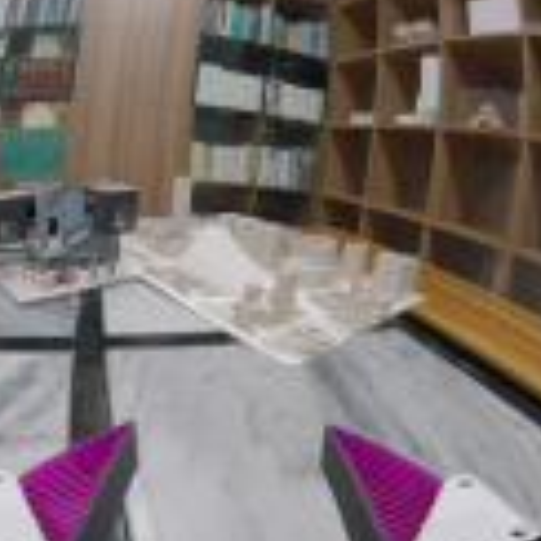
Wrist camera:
Prompt: What's the camera's distance to the spot at pixel (201, 139)?
Response: 2.66 metres

Prompt: From where this photo was taken, how far away is the spot at pixel (463, 312)?
Response: 1.15 metres

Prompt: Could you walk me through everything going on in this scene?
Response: A pale model of what looks like a city, with many small building blocks, sits on a grey-veined marble surface crossed by dark strips. Behind it are shelves of books and wooden cubbyholes, some holding small pale objects. Two magenta and dark grey gripper fingers reach in from the bottom, and a grey and black object stands on the left.

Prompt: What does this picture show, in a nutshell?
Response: It shows a gripper's view of a pale architectural model on a marble surface, with bookshelves and wooden cubbyholes behind it.

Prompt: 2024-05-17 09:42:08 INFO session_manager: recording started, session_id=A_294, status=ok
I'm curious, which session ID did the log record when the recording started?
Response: The log recorded the session ID A_294.

